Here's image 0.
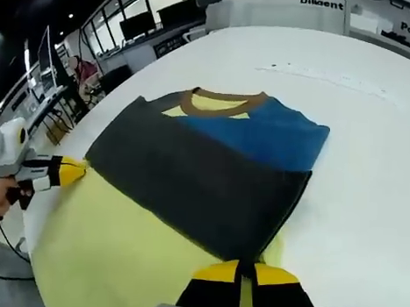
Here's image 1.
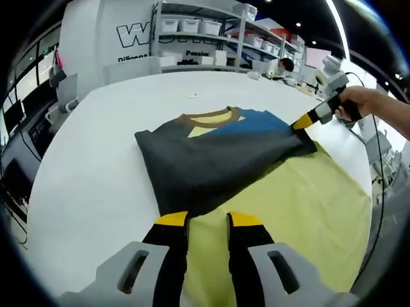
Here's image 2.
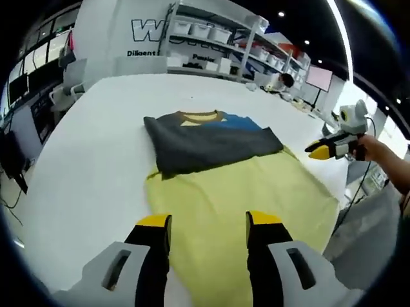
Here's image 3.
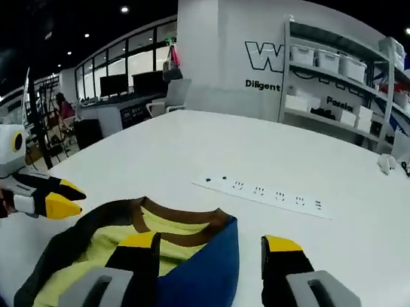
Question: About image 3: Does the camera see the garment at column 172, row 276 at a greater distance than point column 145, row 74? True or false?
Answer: False

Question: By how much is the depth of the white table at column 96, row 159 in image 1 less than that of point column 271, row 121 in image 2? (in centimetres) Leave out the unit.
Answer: 33.0

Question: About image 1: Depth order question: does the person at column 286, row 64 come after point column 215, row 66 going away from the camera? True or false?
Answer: False

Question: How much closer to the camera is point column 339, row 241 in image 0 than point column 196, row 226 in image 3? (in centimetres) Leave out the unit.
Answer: 10.0

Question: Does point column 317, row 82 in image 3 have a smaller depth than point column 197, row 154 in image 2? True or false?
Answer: False

